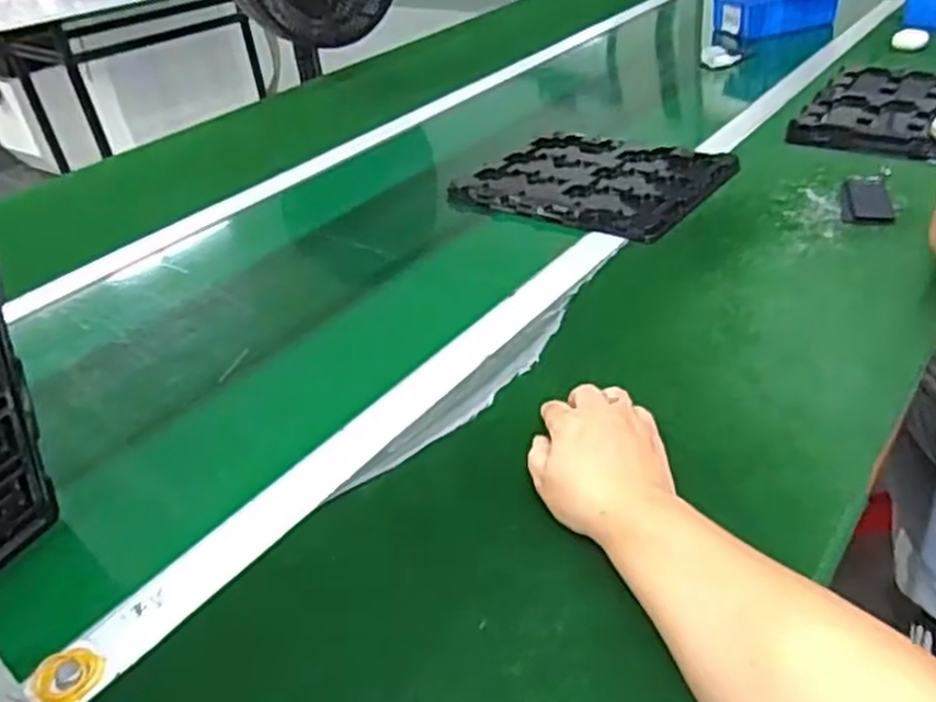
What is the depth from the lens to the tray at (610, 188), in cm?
92.0
